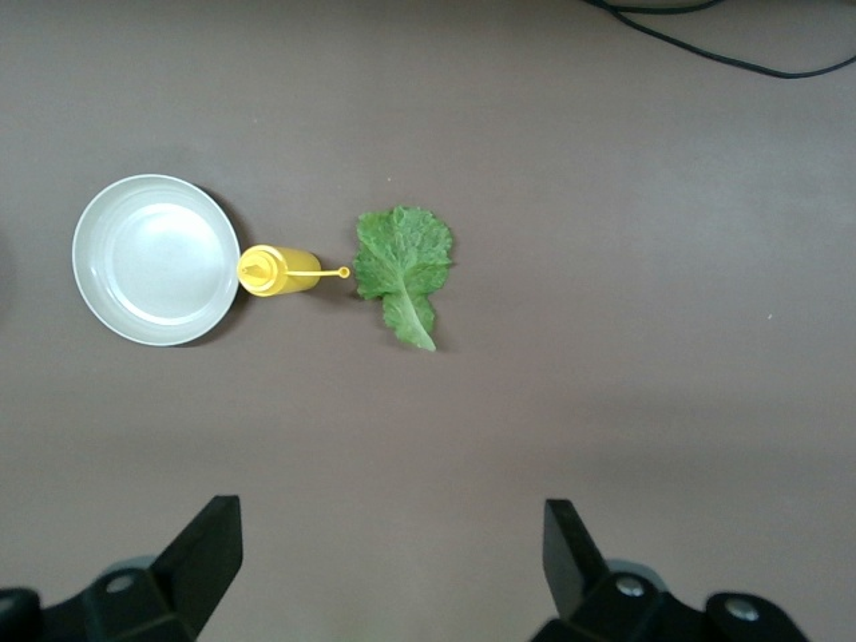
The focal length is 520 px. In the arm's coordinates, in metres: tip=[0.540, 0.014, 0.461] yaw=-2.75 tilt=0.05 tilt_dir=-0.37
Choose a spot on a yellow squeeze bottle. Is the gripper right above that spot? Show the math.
Yellow squeeze bottle: pixel (272, 270)
Going straight down, the gripper lands at: (431, 344)
Gap right in the image ≈ -0.141 m
Gap up in the image ≈ 0.083 m
Image right, in the arm's axes = (cos(yaw), sin(yaw)) = (cos(-2.75), sin(-2.75)) = (-0.924, -0.382)
Image up, in the arm's axes = (-sin(yaw), cos(yaw)) = (0.382, -0.924)
Move = gap right × image right + gap up × image up = -0.141 × (-0.924, -0.382) + 0.083 × (0.382, -0.924) = (0.162, -0.023) m
Goal = tip + move = (0.540, 0.014) + (0.162, -0.023) = (0.702, -0.009) m
Length of the move = √(0.162² + (-0.023)²) = 0.164 m
Lined up (within 0.02 m)? 0.164 ≥ 0.02, so no
